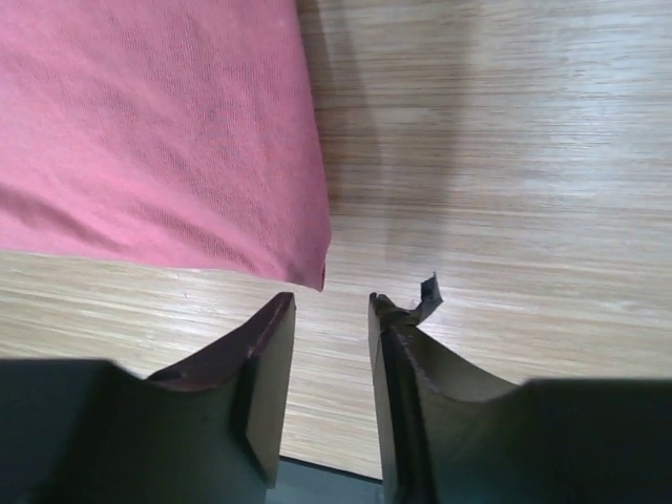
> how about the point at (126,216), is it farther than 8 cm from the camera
Yes.
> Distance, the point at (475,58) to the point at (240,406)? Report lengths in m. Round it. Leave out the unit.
0.11
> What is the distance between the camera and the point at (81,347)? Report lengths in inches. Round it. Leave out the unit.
11
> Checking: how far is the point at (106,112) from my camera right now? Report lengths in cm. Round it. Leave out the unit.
13
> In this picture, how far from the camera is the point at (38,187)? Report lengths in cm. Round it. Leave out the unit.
16
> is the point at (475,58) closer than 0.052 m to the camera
No.
